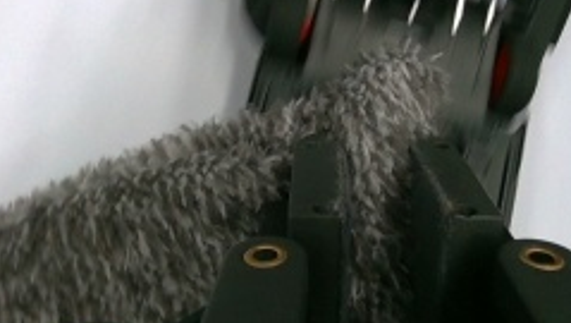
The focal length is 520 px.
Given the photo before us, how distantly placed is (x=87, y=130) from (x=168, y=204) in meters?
0.07

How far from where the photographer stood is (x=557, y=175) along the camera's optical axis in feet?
0.52

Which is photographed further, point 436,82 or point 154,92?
point 154,92

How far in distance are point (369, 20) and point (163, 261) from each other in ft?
0.23

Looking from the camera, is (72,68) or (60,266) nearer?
(60,266)

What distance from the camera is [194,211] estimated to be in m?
0.10

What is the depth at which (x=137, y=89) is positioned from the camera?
159mm

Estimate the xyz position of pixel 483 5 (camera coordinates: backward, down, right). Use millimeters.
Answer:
(-127, -40, 51)

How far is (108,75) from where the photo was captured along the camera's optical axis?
6.27 inches

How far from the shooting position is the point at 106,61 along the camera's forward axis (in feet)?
0.53

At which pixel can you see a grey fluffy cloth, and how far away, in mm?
(166, 211), 98 mm

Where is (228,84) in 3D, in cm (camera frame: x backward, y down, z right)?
(-15.9, -2.3, -1.7)

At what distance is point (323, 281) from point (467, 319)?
0.02 m

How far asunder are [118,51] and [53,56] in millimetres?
19

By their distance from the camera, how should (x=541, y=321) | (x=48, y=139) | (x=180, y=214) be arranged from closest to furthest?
(x=541, y=321) < (x=180, y=214) < (x=48, y=139)

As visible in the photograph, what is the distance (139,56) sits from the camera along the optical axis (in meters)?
0.16

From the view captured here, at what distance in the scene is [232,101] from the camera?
6.23 inches

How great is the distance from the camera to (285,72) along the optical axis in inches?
4.53
